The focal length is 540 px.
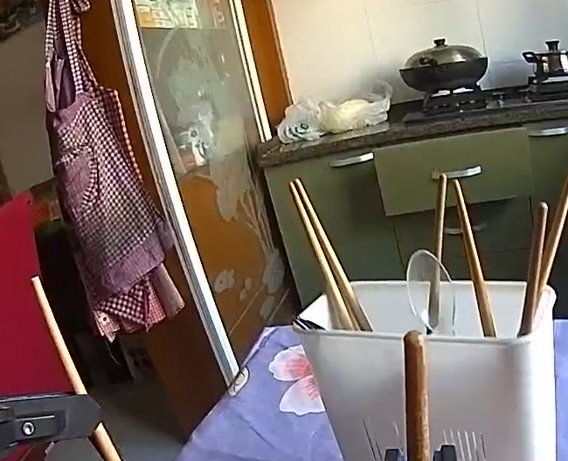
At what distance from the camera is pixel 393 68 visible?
85.69 inches

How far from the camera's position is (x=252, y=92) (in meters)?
1.99

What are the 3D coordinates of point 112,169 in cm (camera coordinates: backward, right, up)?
(-133.3, -44.3, 16.7)

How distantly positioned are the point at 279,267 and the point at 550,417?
170.7 cm

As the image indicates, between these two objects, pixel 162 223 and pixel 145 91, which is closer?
pixel 145 91

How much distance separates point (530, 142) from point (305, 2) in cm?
116.8

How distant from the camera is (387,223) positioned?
1813 mm

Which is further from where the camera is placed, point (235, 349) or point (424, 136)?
point (424, 136)

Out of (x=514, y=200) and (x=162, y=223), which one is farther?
(x=514, y=200)

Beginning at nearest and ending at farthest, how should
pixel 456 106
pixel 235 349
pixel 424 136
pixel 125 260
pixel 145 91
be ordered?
pixel 145 91, pixel 125 260, pixel 235 349, pixel 424 136, pixel 456 106

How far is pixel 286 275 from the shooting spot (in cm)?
202.0

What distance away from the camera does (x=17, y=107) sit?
278.9cm

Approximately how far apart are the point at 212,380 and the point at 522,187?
110.6cm

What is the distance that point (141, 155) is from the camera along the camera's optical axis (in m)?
1.34

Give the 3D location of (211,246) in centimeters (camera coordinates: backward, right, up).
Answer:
(-149.5, -20.3, -4.0)

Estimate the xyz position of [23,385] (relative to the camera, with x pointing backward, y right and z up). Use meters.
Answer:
(-1.227, -0.687, -0.349)

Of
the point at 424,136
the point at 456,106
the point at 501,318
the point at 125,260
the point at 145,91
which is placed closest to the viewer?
the point at 501,318

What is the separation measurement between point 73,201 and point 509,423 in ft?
4.19

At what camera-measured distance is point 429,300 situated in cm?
31.4

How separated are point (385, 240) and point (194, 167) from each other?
0.72 meters

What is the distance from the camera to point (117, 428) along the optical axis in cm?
199.9

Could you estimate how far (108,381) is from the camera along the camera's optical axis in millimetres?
2436

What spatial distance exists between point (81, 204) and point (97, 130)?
18.9cm
